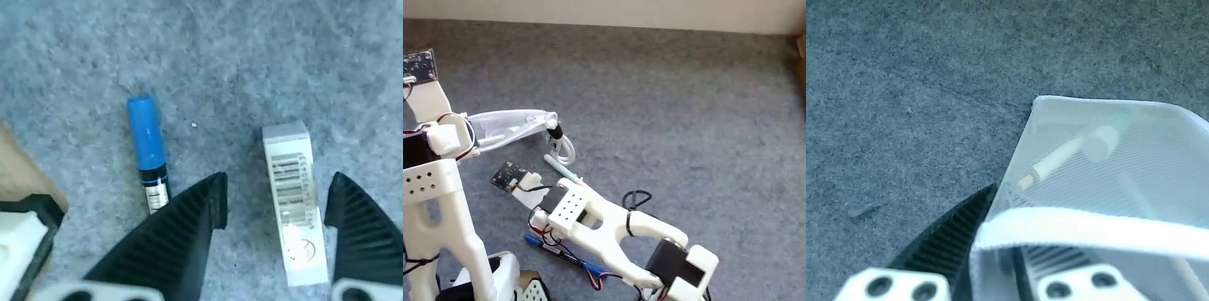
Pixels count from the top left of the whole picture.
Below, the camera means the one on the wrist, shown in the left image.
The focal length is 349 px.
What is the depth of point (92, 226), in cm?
14.3
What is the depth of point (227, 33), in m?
0.122
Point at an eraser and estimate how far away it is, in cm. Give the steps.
Position in the image: (295, 208)
Endpoints: (283, 124), (310, 285)
Size in the image = sqrt((310 - 283)^2 + (285 - 124)^2) = 163 px
Actual size: about 6.3 cm
Depth = focal length * actual size / size in the image = 349 * 6.3 / 163 = 13.5 cm
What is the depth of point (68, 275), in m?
0.150
